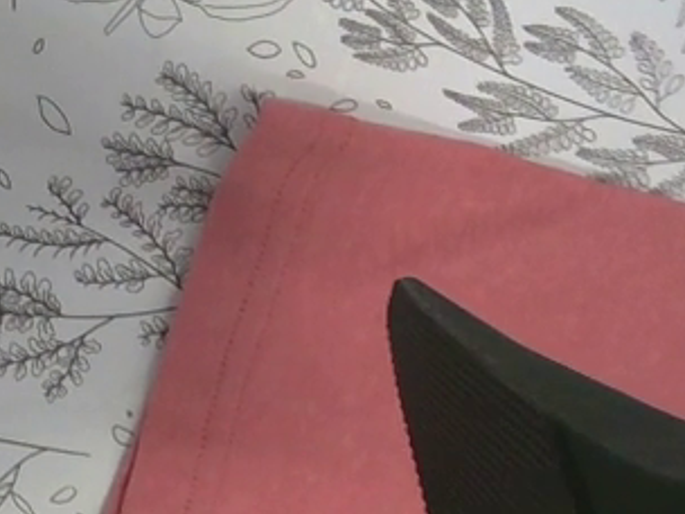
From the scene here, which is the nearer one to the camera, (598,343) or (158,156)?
(158,156)

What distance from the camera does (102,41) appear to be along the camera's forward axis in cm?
17.8

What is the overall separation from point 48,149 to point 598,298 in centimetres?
13.2

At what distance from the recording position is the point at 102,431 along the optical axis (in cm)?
20.3

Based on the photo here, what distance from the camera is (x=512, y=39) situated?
198 mm

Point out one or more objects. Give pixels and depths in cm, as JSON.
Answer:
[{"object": "coral-red t-shirt", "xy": [550, 267], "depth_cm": 21.6}]

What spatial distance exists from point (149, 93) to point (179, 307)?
0.160ft

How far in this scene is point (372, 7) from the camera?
0.620 ft

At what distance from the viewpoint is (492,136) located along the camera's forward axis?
0.668 feet

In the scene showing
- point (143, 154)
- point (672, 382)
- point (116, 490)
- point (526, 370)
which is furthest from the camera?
point (672, 382)

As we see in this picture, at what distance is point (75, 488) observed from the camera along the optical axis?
0.205 meters

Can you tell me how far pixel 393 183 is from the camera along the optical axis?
201 millimetres

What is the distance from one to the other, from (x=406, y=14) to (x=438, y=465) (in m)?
0.102

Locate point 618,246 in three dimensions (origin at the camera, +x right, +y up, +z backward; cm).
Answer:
(6.3, 0.3, -21.8)

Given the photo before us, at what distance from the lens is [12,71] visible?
0.574ft

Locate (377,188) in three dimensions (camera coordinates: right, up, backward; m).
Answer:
(0.007, 0.015, -0.200)

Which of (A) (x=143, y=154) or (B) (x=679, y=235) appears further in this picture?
(B) (x=679, y=235)

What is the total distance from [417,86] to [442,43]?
0.011m
